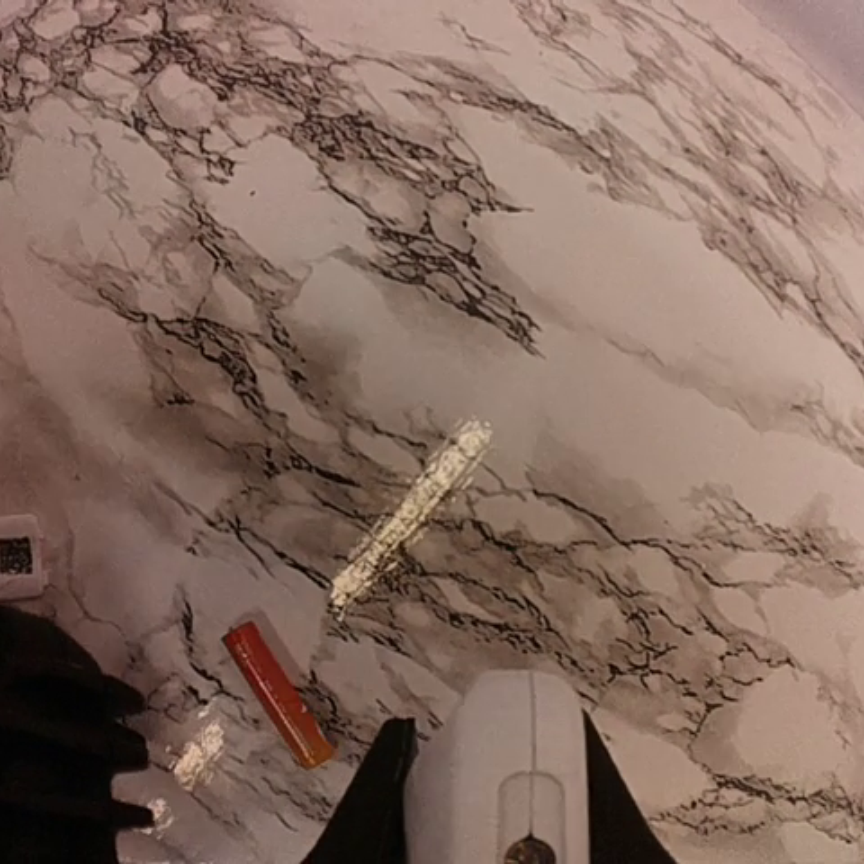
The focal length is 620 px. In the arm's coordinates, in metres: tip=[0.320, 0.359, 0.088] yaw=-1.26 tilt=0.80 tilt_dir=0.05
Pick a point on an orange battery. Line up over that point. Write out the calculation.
Orange battery: at (281, 701)
Spot straight below the gripper: (478, 737)
Offset right in the picture ~ -0.034 m
Offset up in the picture ~ -0.004 m
Picture right, in the arm's axes = (cos(yaw), sin(yaw)) = (cos(-1.26), sin(-1.26)) = (0.306, -0.952)
Picture up, in the arm's axes = (-sin(yaw), cos(yaw)) = (0.952, 0.306)
Move = offset right * picture right + offset up * picture up = -0.034 * (0.306, -0.952) + (-0.004) * (0.952, 0.306) = (-0.014, 0.031) m
Target = tip + move = (0.320, 0.359) + (-0.014, 0.031) = (0.306, 0.390) m
Distance to move = sqrt((-0.014)**2 + 0.031**2) = 0.034 m
Lined up before the move (within 0.02 m)? 0.034 >= 0.02, so no
